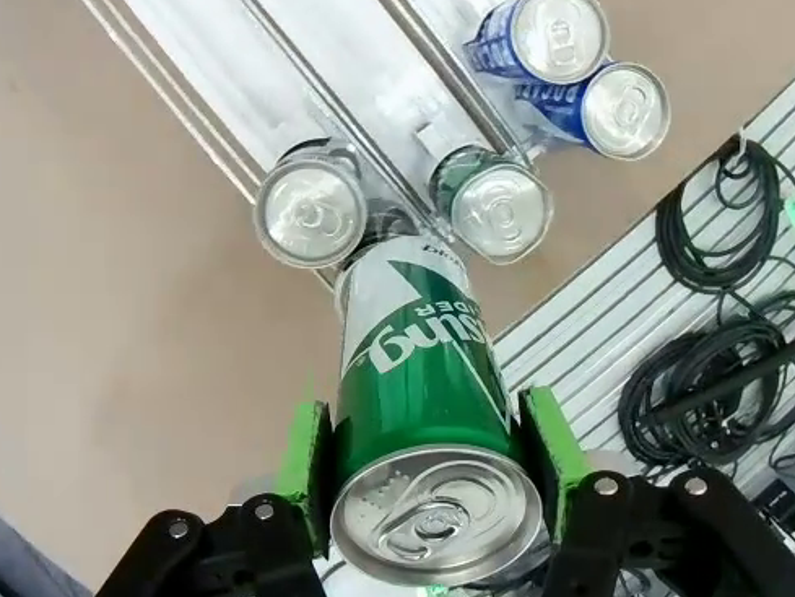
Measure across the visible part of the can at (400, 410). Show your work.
Physical size ≈ 4.3 cm
Opposite edges: (337, 410), (509, 410)
Apparent size = 509 − 337 = 172 px
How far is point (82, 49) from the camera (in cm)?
36.2
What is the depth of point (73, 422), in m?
0.438
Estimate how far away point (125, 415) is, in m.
0.443
